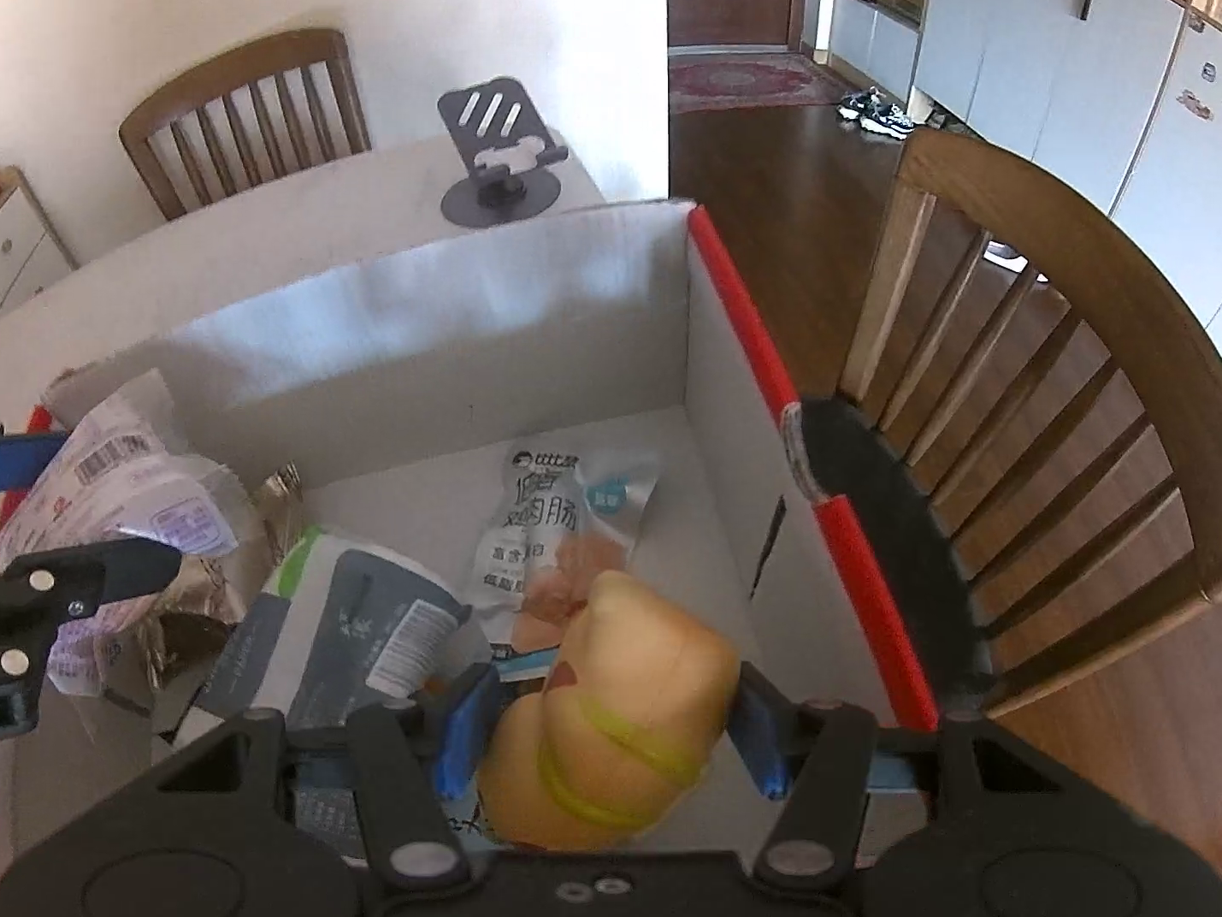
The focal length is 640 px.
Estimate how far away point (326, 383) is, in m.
0.22
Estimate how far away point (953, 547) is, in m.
0.58
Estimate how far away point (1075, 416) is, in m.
0.41
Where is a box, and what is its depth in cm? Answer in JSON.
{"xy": [398, 373], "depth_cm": 23.0}
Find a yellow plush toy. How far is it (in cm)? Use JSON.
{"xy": [587, 759], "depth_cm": 11.4}
